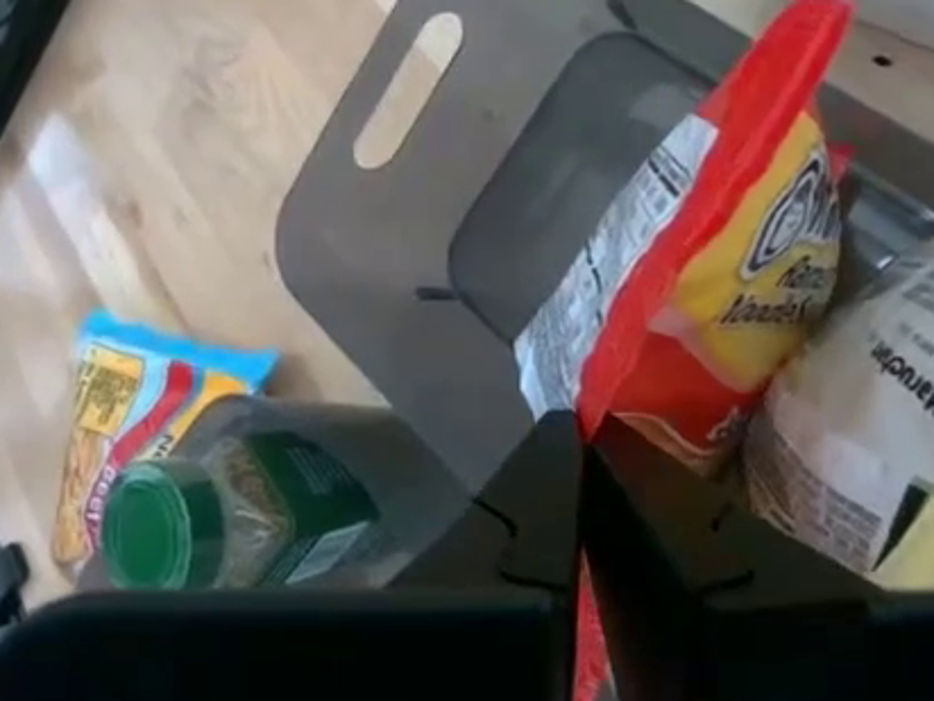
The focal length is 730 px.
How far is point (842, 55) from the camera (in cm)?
22.9
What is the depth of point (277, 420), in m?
0.26
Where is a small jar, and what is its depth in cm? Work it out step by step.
Location: (252, 516)
Endpoints: (106, 519), (373, 502)
Size in the image = sqrt((373 - 106)^2 + (519 - 502)^2) = 268 px
Actual size: about 8.6 cm
Depth = focal length * actual size / size in the image = 730 * 8.6 / 268 = 23.4 cm
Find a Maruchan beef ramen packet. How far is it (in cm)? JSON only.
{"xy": [155, 377], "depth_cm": 35.2}
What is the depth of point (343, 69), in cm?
33.6
